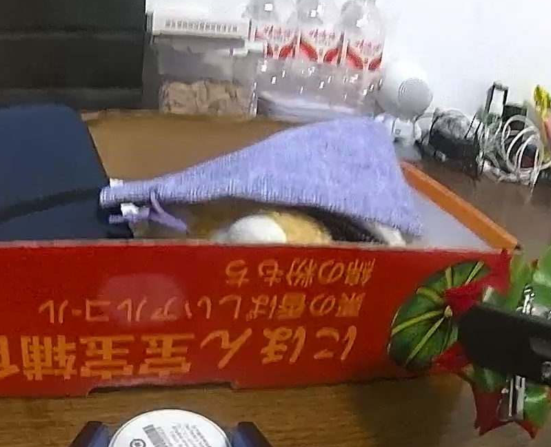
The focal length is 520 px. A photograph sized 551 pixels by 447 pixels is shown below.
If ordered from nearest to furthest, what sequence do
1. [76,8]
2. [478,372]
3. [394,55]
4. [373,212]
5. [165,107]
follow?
[478,372]
[373,212]
[76,8]
[165,107]
[394,55]

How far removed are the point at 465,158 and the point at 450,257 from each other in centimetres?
55.4

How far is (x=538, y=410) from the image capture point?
0.14 m

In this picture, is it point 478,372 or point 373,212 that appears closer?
point 478,372

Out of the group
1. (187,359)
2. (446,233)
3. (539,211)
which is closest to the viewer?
(187,359)

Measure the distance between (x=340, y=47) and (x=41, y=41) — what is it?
36.2 cm

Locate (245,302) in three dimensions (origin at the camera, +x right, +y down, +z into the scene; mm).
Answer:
(-10, 28, 182)

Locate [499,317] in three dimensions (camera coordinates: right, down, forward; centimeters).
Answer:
(6.8, 2.5, 14.2)

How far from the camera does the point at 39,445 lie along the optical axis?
15.4 cm

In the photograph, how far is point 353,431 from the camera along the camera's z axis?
194 mm

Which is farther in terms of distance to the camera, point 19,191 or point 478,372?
point 19,191

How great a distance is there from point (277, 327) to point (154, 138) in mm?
224

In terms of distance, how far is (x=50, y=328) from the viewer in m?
0.16

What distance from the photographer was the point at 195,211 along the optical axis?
0.21m

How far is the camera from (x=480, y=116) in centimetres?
80.4

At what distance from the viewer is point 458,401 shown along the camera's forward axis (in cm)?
22.4

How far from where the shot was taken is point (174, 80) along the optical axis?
526 mm

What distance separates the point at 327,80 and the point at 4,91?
38.7 cm

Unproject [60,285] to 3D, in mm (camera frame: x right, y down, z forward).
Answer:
(-69, 19, 155)

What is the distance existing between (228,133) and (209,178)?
0.576ft

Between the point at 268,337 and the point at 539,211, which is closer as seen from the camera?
the point at 268,337

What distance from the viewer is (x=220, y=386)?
0.20 meters

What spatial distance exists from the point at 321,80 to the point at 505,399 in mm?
554
